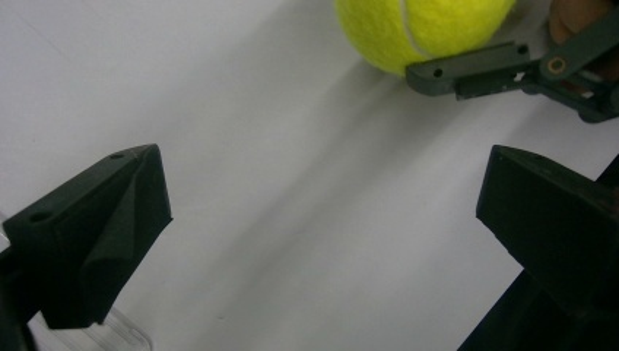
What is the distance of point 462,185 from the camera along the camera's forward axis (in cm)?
18.6

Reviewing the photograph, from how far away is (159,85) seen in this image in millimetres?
177

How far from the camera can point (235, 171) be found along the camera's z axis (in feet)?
0.58

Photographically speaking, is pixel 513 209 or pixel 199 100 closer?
pixel 513 209

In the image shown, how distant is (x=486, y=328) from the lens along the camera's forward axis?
7.06 inches

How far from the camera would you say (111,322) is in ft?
0.54

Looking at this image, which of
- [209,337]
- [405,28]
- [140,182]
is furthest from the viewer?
[209,337]

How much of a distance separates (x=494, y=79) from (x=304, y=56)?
0.10 meters

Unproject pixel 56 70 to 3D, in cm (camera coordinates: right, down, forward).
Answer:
(-13.9, -5.7, 17.3)

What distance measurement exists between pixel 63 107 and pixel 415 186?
0.662ft

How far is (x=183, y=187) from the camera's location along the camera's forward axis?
6.85 inches

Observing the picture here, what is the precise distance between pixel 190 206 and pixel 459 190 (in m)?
0.15

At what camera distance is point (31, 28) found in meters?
0.17

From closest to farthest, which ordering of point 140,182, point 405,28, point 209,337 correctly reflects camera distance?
point 140,182 → point 405,28 → point 209,337

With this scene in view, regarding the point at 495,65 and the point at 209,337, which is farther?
the point at 209,337

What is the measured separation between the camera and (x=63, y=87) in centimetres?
17.3

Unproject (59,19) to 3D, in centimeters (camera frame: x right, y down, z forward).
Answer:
(-13.9, -8.6, 17.5)

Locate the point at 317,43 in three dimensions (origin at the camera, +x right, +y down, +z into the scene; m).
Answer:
(0.006, -0.077, 0.185)

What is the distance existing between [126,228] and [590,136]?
25.0cm

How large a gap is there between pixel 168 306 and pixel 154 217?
113mm

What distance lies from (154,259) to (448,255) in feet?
0.54

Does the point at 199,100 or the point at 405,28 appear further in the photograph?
the point at 199,100

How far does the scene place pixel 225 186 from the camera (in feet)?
0.58
